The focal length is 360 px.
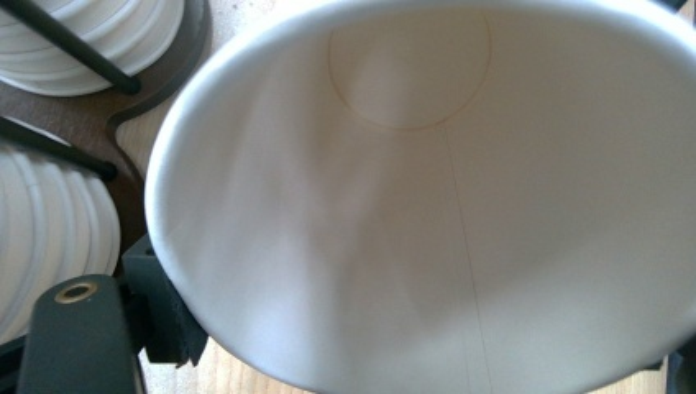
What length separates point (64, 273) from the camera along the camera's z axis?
11.2 cm

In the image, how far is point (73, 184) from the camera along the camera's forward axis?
4.75 inches

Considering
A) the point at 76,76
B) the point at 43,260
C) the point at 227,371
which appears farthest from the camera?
the point at 227,371

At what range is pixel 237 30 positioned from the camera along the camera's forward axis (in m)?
0.17

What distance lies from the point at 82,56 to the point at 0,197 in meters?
0.05

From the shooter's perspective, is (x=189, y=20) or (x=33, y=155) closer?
(x=33, y=155)

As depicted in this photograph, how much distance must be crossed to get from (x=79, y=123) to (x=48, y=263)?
6.8 centimetres

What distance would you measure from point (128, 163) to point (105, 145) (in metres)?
0.01

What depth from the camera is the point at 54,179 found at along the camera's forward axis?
4.42 inches

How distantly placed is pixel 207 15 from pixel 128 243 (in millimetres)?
108

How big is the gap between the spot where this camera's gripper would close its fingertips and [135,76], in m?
0.12

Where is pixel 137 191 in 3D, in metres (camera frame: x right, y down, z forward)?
(-0.088, -0.003, 0.148)

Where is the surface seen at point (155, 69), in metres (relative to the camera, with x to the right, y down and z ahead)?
(-0.083, -0.055, 0.152)

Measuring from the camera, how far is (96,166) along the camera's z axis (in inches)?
5.26

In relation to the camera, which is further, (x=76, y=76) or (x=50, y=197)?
(x=76, y=76)

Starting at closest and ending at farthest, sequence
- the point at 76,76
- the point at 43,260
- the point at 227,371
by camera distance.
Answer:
the point at 43,260 → the point at 76,76 → the point at 227,371

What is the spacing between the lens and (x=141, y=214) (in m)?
0.15

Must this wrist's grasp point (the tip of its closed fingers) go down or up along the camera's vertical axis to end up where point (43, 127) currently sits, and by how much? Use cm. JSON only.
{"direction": "up", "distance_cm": 3.0}

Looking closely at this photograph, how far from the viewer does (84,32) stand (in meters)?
0.12

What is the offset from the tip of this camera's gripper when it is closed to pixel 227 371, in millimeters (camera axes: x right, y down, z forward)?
(-63, 75, 44)

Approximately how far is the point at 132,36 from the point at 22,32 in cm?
3.3

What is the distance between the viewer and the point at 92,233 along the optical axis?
0.12m

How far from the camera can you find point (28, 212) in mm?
97

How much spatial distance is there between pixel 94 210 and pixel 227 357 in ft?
0.27

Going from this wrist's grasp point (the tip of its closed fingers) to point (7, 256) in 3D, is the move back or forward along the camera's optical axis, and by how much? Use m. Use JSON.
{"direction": "back", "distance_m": 0.021}

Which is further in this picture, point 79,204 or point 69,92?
point 69,92

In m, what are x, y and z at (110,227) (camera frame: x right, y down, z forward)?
(-0.091, 0.012, 0.136)
